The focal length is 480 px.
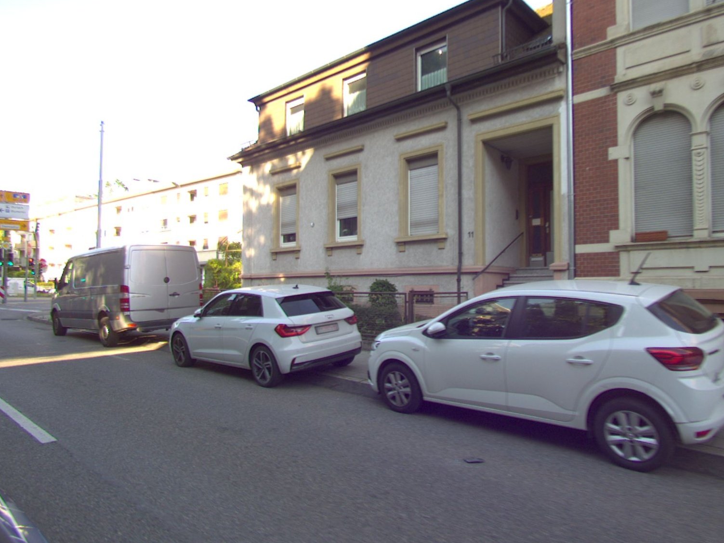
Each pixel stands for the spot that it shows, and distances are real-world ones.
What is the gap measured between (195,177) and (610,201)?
50.1 metres

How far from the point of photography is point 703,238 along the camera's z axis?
768cm

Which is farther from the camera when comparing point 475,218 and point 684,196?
point 475,218

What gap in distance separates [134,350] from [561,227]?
10.3m

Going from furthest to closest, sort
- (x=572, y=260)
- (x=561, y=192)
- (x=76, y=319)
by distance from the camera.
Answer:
(x=76, y=319), (x=561, y=192), (x=572, y=260)

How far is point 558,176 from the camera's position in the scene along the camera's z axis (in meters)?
9.51

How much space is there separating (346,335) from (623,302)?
4.30m

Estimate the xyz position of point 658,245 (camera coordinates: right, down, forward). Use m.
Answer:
(5.22, -0.45, 8.20)

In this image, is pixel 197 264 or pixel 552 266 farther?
pixel 197 264

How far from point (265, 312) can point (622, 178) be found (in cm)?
679

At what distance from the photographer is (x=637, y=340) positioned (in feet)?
12.8

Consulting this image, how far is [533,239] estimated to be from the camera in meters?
12.0

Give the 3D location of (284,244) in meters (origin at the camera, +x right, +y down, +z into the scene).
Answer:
(-2.56, -0.90, 16.15)

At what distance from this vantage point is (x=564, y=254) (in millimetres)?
11420

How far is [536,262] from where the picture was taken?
11913 mm

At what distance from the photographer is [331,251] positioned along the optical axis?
14220 millimetres

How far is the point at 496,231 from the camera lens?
11.2 metres

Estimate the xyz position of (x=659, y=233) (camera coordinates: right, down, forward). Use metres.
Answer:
(5.25, -0.66, 8.23)

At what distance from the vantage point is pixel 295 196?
51.9ft

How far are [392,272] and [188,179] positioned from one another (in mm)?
46575

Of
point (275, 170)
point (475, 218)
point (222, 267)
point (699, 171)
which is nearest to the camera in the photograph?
point (699, 171)

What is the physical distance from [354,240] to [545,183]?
5227mm
